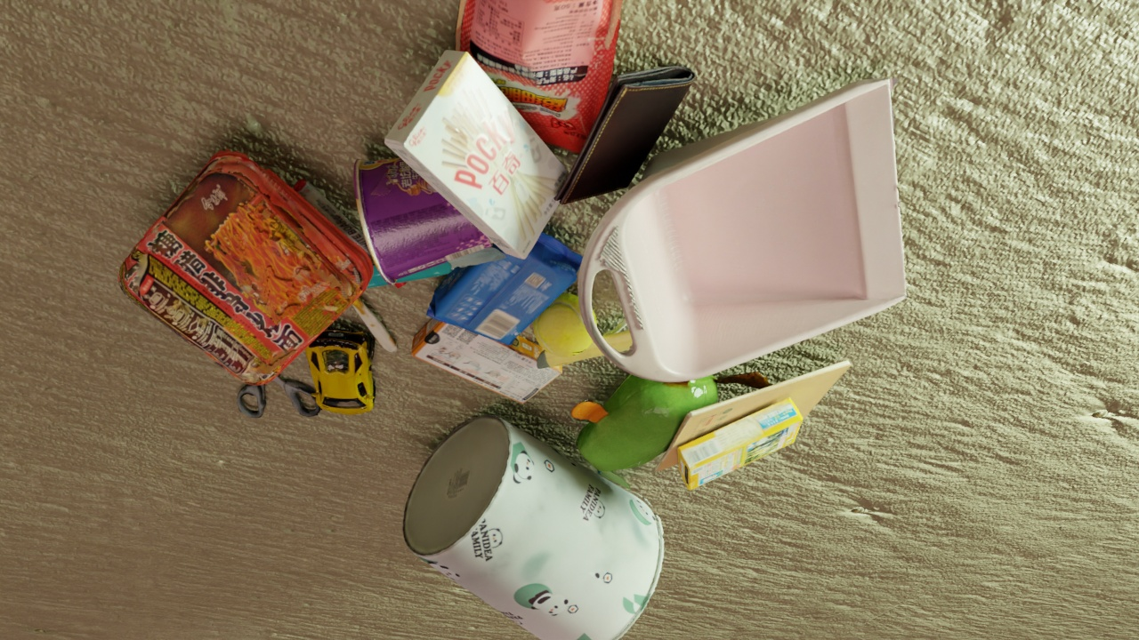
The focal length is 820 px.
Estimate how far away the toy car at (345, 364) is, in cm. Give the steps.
Edge pixels: (340, 326), (340, 413)
Actual size ~ 9.7 cm
Size in the image = 413 - 326 = 87 px
Distance from the camera = focal length * actual size / size in the image = 820 * 9.7 / 87 = 91.4 cm
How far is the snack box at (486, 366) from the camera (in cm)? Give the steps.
Edge pixels: (423, 325), (551, 381)
Actual size ~ 15.4 cm
Size in the image = sqrt((551 - 423)**2 + (381 - 325)**2) = 140 px
Distance from the camera = focal length * actual size / size in the image = 820 * 15.4 / 140 = 90.2 cm
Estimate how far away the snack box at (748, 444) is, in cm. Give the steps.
Edge pixels: (681, 472), (802, 416)
Actual size ~ 15.1 cm
Size in the image = sqrt((802 - 681)**2 + (472 - 416)**2) = 133 px
Distance from the camera = focal length * actual size / size in the image = 820 * 15.1 / 133 = 93.1 cm
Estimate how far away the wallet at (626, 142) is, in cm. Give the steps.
Edge pixels: (660, 67), (579, 200)
Actual size ~ 12.7 cm
Size in the image = sqrt((660 - 579)**2 + (200 - 67)**2) = 156 px
Distance from the camera = focal length * actual size / size in the image = 820 * 12.7 / 156 = 66.8 cm
